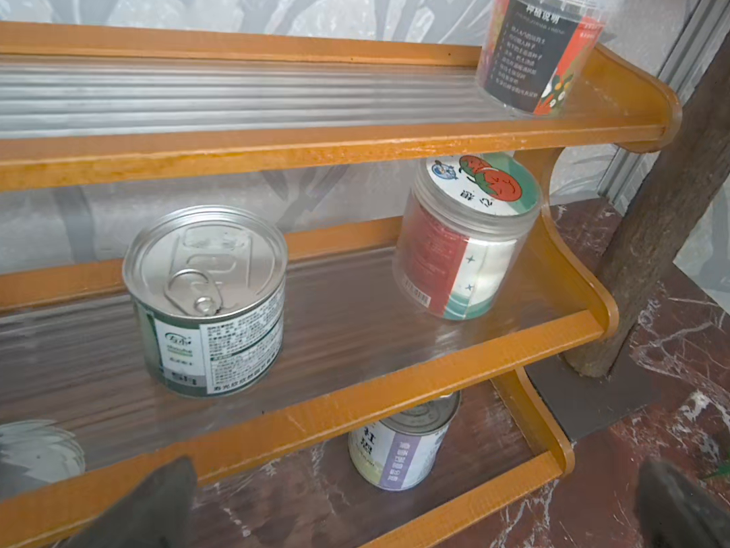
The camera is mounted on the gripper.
What's the approach-axis offset to the tin can at pixel [209, 304] from the fingertips?

11.0 cm ahead.

Is the tin can at pixel [209, 304] on the gripper's line, within 4.1 cm? Write 1 for yes and 0 for no.

0

